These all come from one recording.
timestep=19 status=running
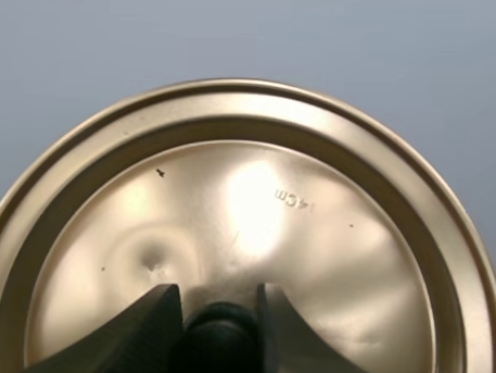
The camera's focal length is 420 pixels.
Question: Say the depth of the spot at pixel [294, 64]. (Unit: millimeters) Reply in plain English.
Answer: The spot at pixel [294, 64] sits 398 millimetres from the camera.

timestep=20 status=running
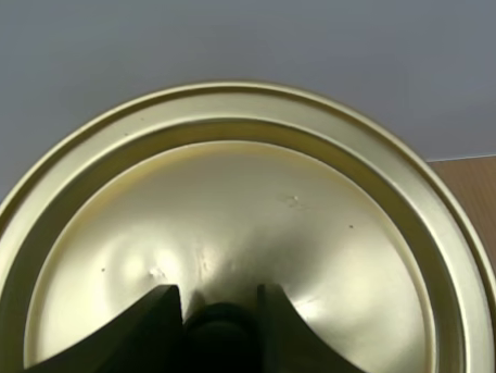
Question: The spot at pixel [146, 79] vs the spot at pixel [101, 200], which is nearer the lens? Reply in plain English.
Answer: In the depth comparison of the spot at pixel [146, 79] and the spot at pixel [101, 200], the closer one is the spot at pixel [101, 200].

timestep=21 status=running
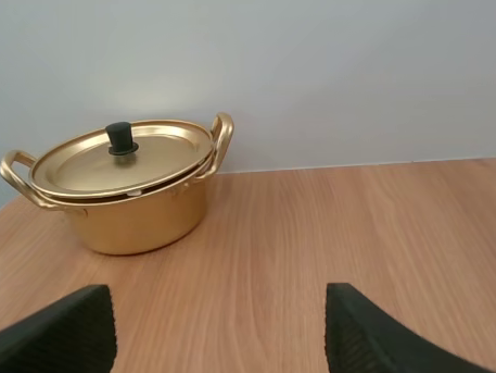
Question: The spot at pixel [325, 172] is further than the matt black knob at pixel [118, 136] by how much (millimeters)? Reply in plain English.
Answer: Subtracting the depth of the matt black knob at pixel [118, 136] from that of the spot at pixel [325, 172] gives 93 millimetres.

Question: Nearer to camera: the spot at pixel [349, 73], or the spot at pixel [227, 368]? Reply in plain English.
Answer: Of the spot at pixel [349, 73] and the spot at pixel [227, 368], the camera is closer to the spot at pixel [227, 368].

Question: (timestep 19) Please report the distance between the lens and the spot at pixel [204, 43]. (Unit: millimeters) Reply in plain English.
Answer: The spot at pixel [204, 43] sits 389 millimetres from the camera.

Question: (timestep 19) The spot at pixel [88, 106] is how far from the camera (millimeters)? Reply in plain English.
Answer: The depth of the spot at pixel [88, 106] is 402 millimetres.

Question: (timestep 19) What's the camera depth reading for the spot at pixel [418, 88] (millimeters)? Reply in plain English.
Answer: Seen from the camera, the spot at pixel [418, 88] lies at a depth of 408 millimetres.

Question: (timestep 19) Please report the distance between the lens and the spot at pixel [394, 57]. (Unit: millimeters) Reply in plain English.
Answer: The picture puts the spot at pixel [394, 57] at a depth of 398 millimetres.

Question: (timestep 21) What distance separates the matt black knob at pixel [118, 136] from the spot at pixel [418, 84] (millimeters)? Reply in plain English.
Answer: The matt black knob at pixel [118, 136] and the spot at pixel [418, 84] are 308 millimetres apart.

